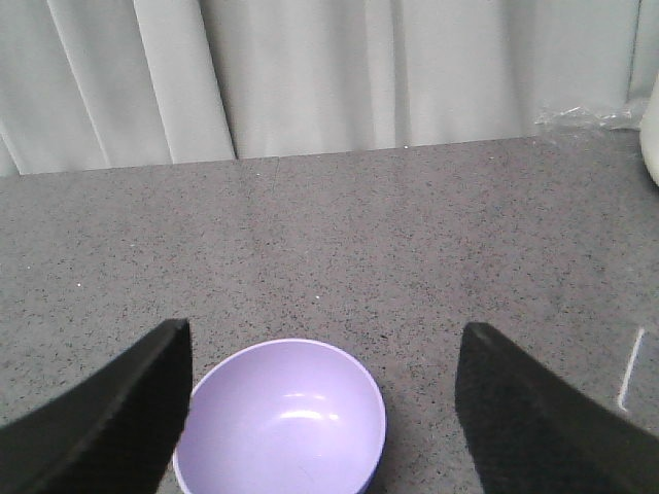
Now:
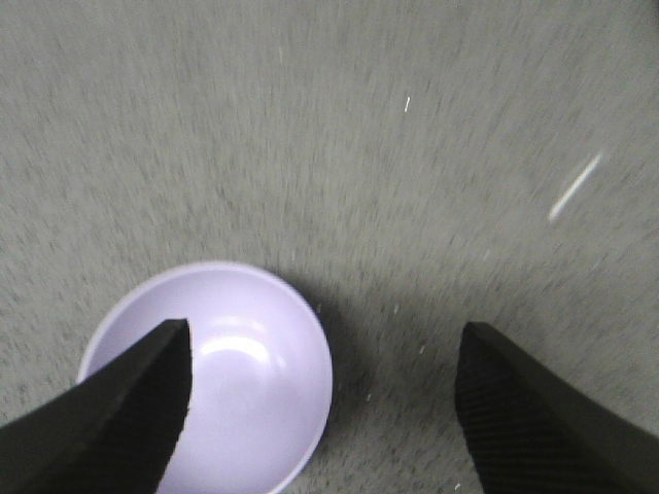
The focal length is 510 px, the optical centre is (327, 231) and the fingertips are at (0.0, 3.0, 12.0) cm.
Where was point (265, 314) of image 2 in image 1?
[327, 384]
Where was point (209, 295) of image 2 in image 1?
[283, 366]
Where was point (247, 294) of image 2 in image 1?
[314, 364]
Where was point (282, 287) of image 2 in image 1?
[343, 351]
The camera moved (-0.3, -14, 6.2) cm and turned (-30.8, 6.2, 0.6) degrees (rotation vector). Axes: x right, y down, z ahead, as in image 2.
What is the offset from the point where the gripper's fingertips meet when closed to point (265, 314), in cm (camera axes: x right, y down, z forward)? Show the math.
Match in image 1: (327, 384)
Lens distortion: small
With the camera's turn undone = (327, 384) rotated by (30.8, -6.2, -0.6) degrees = (271, 103)
Parallax in y = 103 - 314 = -211 px
Pixels from centre = 103 - 231 = -128 px
Depth = (focal length * move down - pixels from centre * move ahead) / parallax = (510 * (-14) - (-128) * 6.2) / (-211) = (-7140 - (-793.6)) / (-211) = -6346.4 / (-211) = 30.1 cm
Right of the camera = (x - centre x) * depth / focal length = (265 - 327) * 30.1 / 510 = -3.7 cm
Down from the camera = (y - centre y) * depth / focal length = (314 - 231) * 30.1 / 510 = 4.9 cm
From the fingertips = (right, down, depth) - fingertips = (-3.7, 4.9, 30.1) - (0.0, 3.0, 12.0) = (-3.7, 1.9, 18.1) cm
Between the fingers? no
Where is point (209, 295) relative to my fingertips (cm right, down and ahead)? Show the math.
Match in image 1: (283, 366)
Lens distortion: small
With the camera's turn undone = (283, 366) rotated by (30.8, -6.2, -0.6) degrees = (225, 85)
Parallax in y = 85 - 295 = -210 px
Pixels from centre = 85 - 231 = -146 px
Depth = (focal length * move down - pixels from centre * move ahead) / parallax = (510 * (-14) - (-146) * 6.2) / (-210) = (-7140 - (-905.2)) / (-210) = -6234.8 / (-210) = 29.7 cm
Right of the camera = (x - centre x) * depth / focal length = (209 - 327) * 29.7 / 510 = -6.9 cm
Down from the camera = (y - centre y) * depth / focal length = (295 - 231) * 29.7 / 510 = 3.7 cm
From the fingertips = (right, down, depth) - fingertips = (-6.9, 3.7, 29.7) - (0.0, 3.0, 12.0) = (-6.9, 0.7, 17.7) cm
Between the fingers? no
